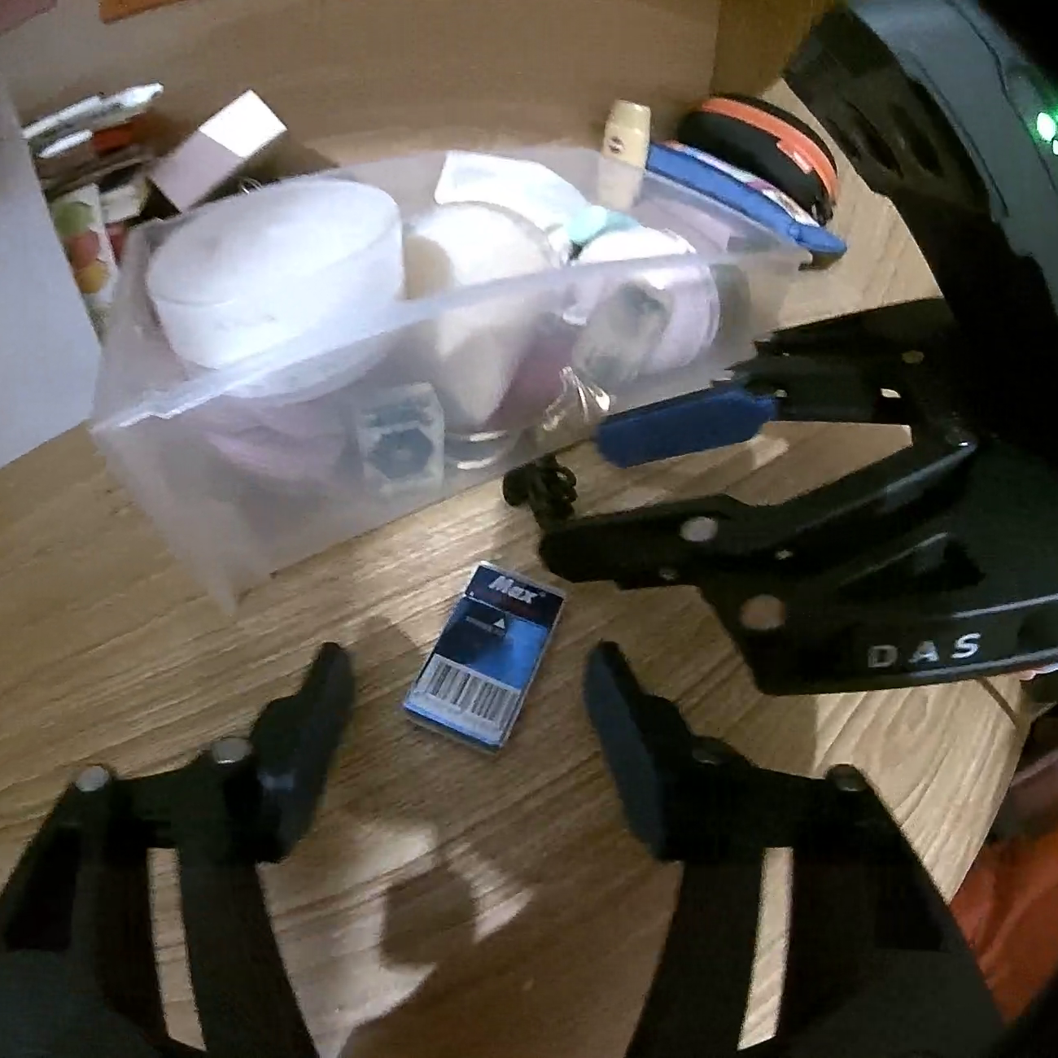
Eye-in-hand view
Q1. Give me the range from the camera to the cream tube. I need it in mm.
A1. Roughly 313 millimetres.

Q2. The small blue box: how wide (mm)?
A2. Roughly 27 millimetres.

Q3. What is the distance between the clip near (x=540, y=488) and the cream tube near (x=622, y=150), measured point to point (mm)?
A3. Roughly 355 millimetres.

